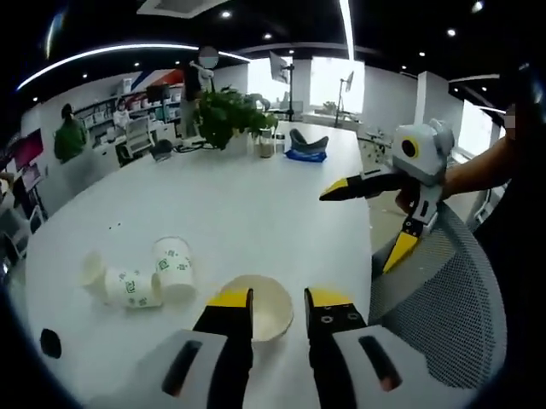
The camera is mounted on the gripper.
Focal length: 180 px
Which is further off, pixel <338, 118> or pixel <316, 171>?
pixel <338, 118>

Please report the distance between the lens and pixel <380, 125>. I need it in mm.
4317

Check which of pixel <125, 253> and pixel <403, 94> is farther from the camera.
pixel <403, 94>

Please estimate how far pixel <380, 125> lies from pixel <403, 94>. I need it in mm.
1346

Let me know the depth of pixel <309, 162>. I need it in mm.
736

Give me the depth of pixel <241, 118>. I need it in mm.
655

